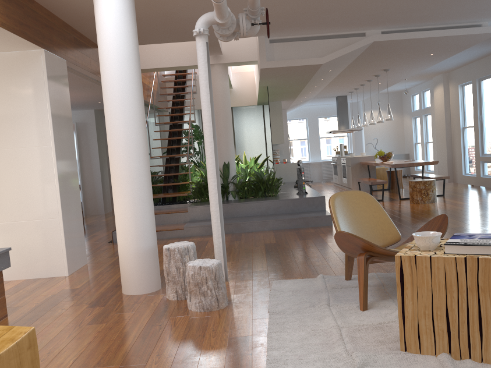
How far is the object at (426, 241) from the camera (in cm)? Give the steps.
Edge pixels: (412, 235), (441, 235)
Real size: about 15.6 cm
Size in pixels = 441 - 412 = 29 px
Focal length: about 520 px
Depth = focal length * real size / size in pixels = 520 * 15.6 / 29 = 279.7 cm
